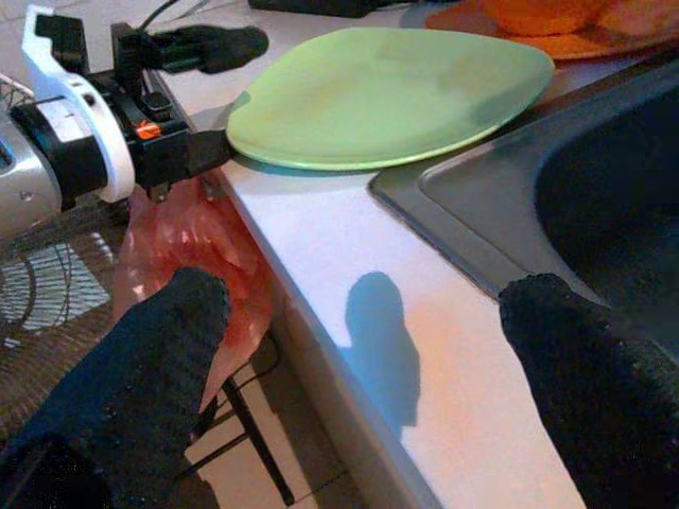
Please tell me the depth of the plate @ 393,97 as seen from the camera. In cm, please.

Maybe 31.5cm.

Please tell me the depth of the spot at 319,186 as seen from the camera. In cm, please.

Maybe 26.1cm.

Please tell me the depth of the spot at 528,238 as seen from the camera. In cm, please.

Maybe 19.7cm.

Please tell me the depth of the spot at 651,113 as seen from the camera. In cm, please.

Maybe 27.7cm.

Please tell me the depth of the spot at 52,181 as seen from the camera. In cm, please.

Maybe 20.0cm.

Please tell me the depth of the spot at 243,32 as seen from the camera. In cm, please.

Maybe 24.3cm.

